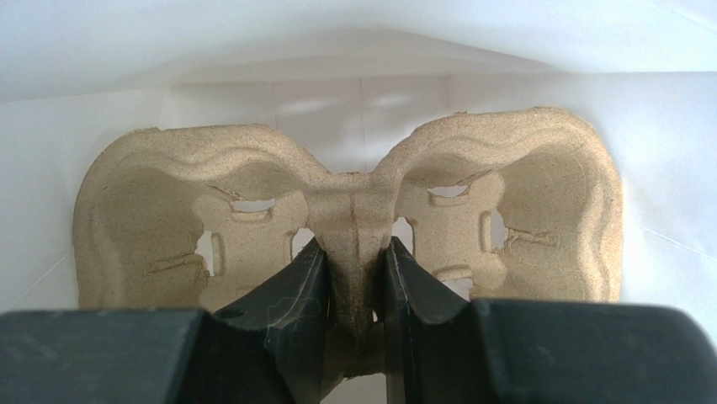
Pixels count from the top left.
the spot at 273,115 depth estimate ... 28.1 centimetres
depth at the spot at 563,261 ... 14.6 centimetres
camera range gap the spot at 159,79 over the spot at 227,184 ... 13.1 centimetres
range to the spot at 303,61 ... 27.7 centimetres
sensor-to-spot at 80,107 distance ... 25.7 centimetres
the spot at 396,291 distance from viewpoint ... 8.8 centimetres
